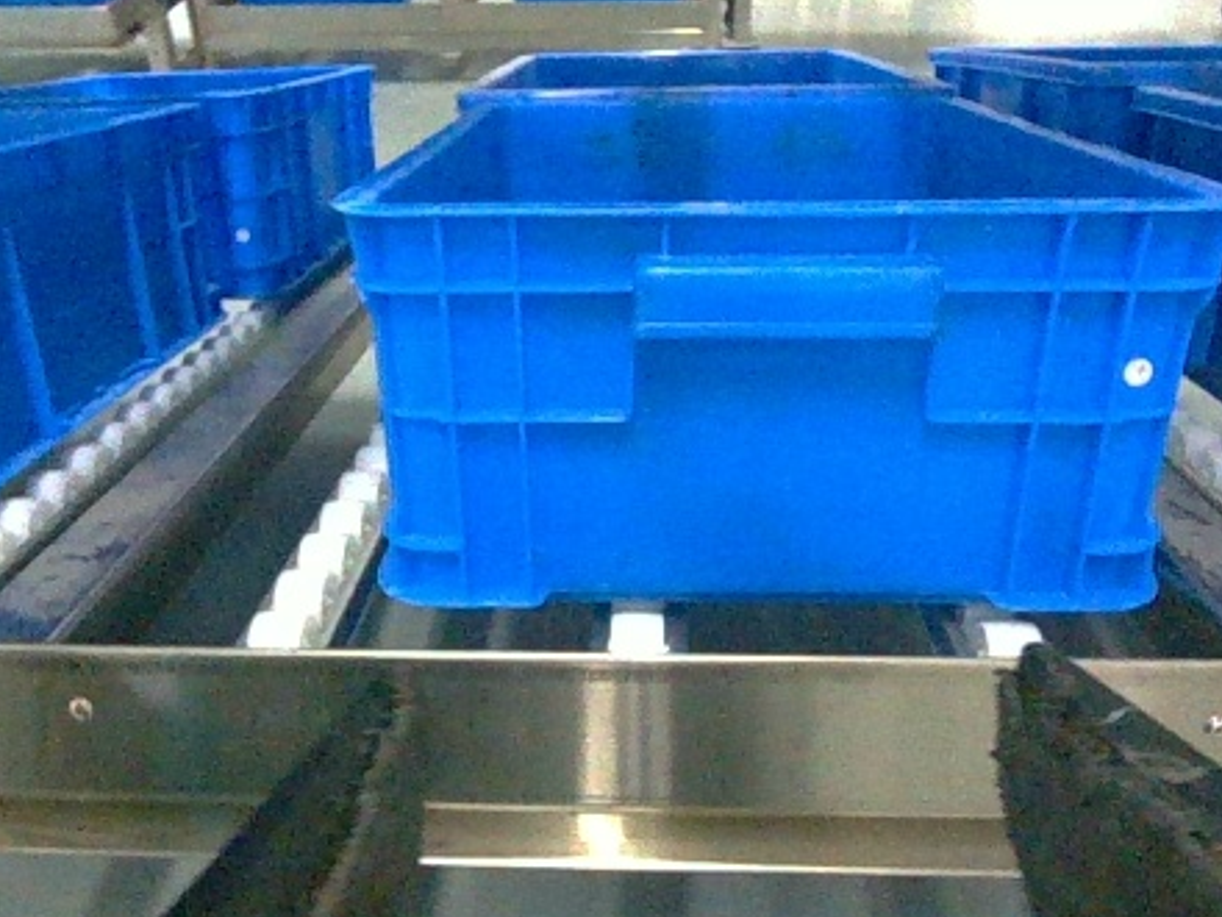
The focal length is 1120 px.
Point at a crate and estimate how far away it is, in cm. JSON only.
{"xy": [790, 332], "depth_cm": 38.5}
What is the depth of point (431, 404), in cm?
42.1
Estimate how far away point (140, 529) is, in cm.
49.9
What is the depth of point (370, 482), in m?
0.615
